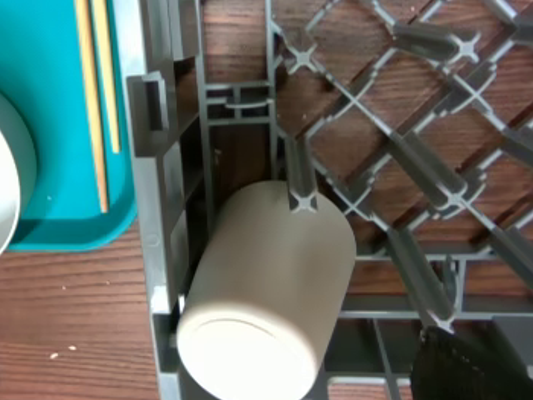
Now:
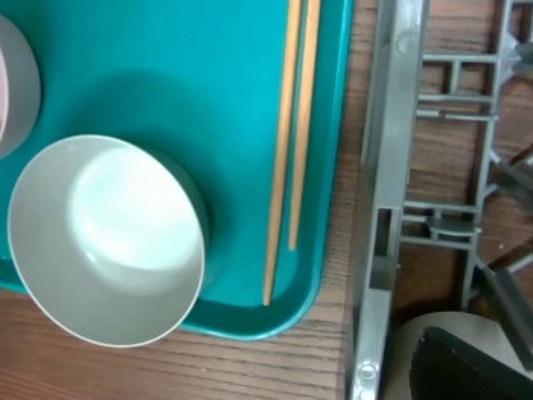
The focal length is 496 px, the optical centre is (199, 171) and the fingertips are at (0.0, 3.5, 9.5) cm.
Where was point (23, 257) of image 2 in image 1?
out of view
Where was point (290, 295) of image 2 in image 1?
[123, 198]
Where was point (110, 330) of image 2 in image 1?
out of view
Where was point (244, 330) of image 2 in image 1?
[88, 240]
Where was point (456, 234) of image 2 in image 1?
[249, 107]
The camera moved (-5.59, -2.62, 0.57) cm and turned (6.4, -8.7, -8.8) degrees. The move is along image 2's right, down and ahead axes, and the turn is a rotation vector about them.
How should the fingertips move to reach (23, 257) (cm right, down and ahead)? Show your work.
In image 1: out of view, so can't triangulate
Estimated depth ≈ 29.1 cm
Right of the camera = (x − centre x) × depth / focal length = (23 − 199) × 29.1 / 496 = -10.3 cm
Down from the camera = (y − centre y) × depth / focal length = (257 − 171) × 29.1 / 496 = 5.0 cm
From the fingertips = (right, down, depth) − fingertips = (-10.3, 5.0, 29.1) − (0.0, 3.5, 9.5) = (-10.3, 1.5, 19.6) cm
Between the fingers? no
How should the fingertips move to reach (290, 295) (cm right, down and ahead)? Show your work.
In image 1: (123, 198)
Lens distortion: small
Corrected for the turn = (123, 198) rotated by (-6.4, 8.7, 8.8) degrees = (191, 247)
Parallax in x = 191 − 290 = -99 px
Pixels from centre = 191 − 199 = -8 px
Depth = (focal length × move right − pixels from centre × move ahead) / parallax = (496 × (-5.59) − (-8) × 0.57) / (-99) = (-2772.64 − (-4.56)) / (-99) = -2768.08 / (-99) = 28.0 cm
Right of the camera = (x − centre x) × depth / focal length = (290 − 199) × 28.0 / 496 = 5.1 cm
Down from the camera = (y − centre y) × depth / focal length = (295 − 171) × 28.0 / 496 = 7.0 cm
From the fingertips = (right, down, depth) − fingertips = (5.1, 7.0, 28.0) − (0.0, 3.5, 9.5) = (5.1, 3.5, 18.5) cm
Between the fingers? no
